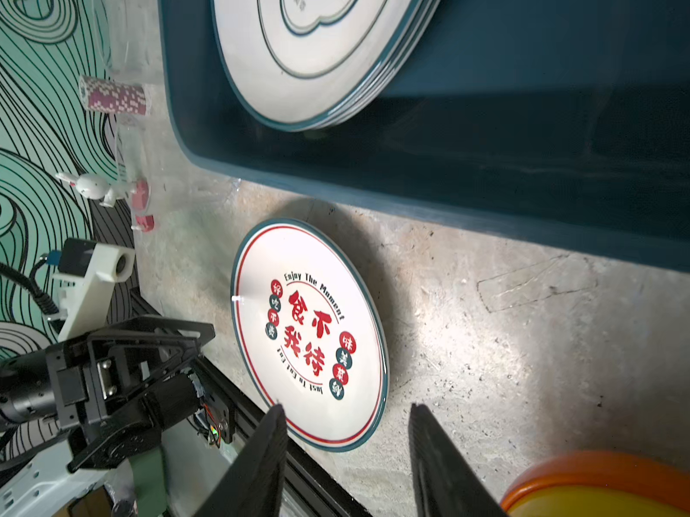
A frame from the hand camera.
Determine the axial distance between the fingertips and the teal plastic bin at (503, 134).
98 millimeters

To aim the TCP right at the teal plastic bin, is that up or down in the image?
up

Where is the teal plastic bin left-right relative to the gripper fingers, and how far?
right by 83 millimeters

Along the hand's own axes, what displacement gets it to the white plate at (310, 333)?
left by 31 millimeters, down by 100 millimeters, forward by 155 millimeters

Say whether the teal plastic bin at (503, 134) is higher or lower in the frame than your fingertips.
higher

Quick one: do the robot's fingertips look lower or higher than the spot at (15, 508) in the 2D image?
higher

